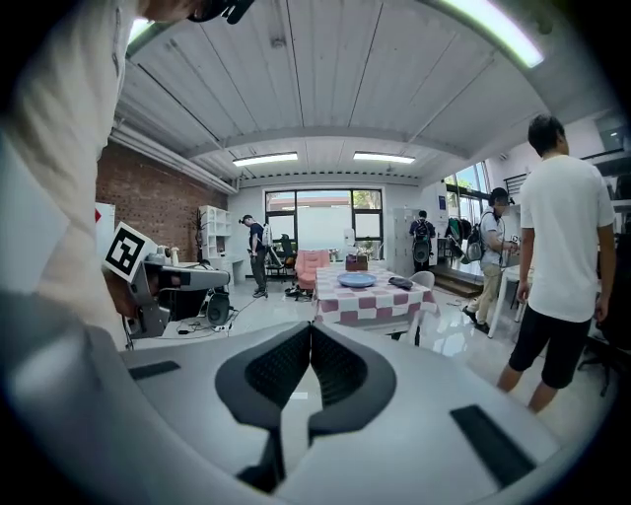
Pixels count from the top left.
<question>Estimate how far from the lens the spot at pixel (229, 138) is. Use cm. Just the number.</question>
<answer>203.4</answer>
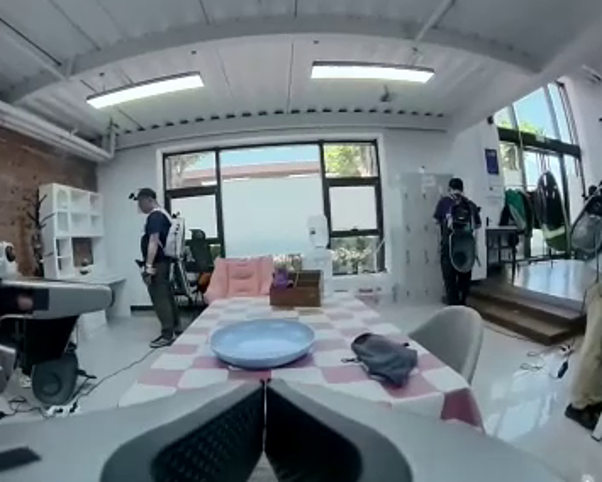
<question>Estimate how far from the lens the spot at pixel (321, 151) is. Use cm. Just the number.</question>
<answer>413.2</answer>
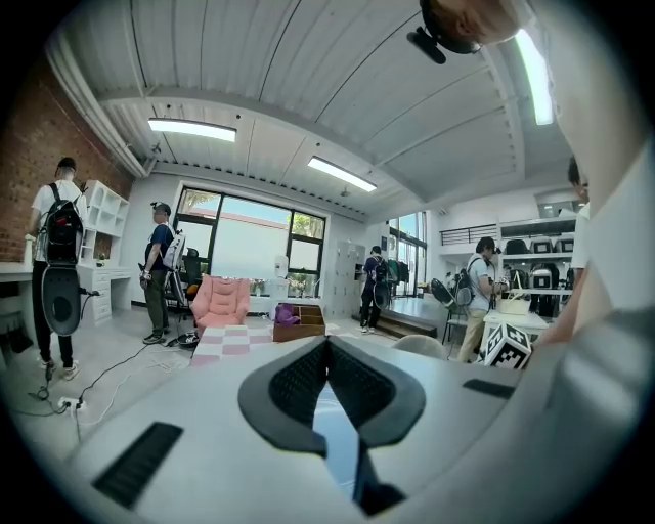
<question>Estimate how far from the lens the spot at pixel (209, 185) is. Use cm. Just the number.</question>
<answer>257.3</answer>
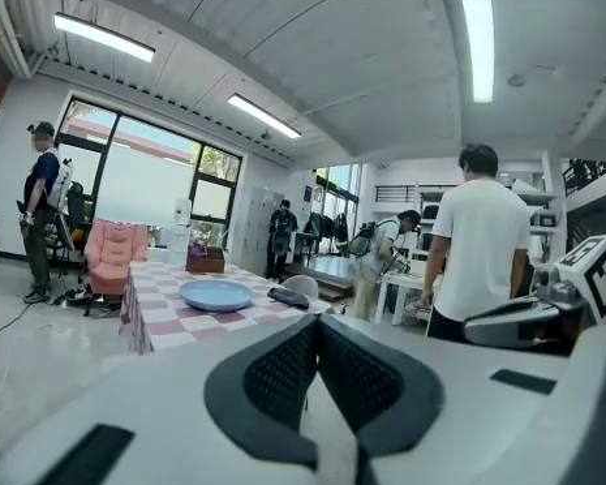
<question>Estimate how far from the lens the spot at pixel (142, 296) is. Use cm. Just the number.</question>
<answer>52.9</answer>
